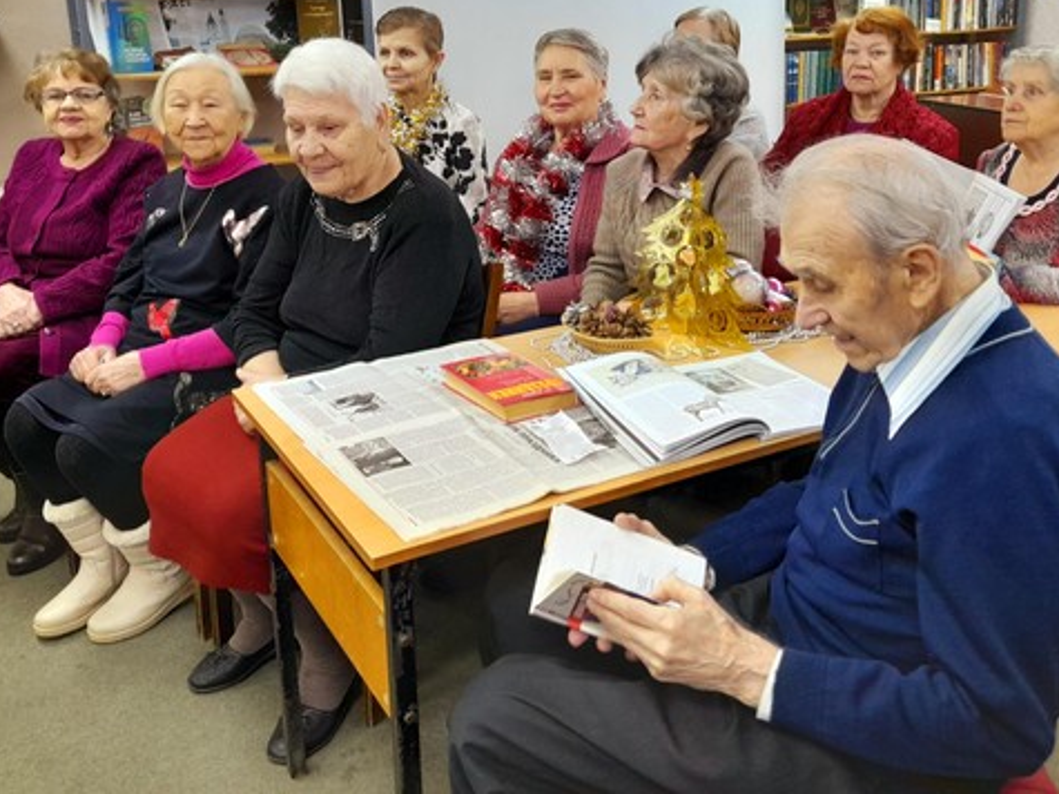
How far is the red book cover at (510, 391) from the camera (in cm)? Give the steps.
Opposite edges: (449, 361), (564, 409)
True size ≈ 20.5 cm
Apparent size = √((564 - 449)² + (409 - 361)²) = 125 px
Focal length ≈ 1020 px
Depth = focal length × true size / apparent size = 1020 × 20.5 / 125 = 167.3 cm
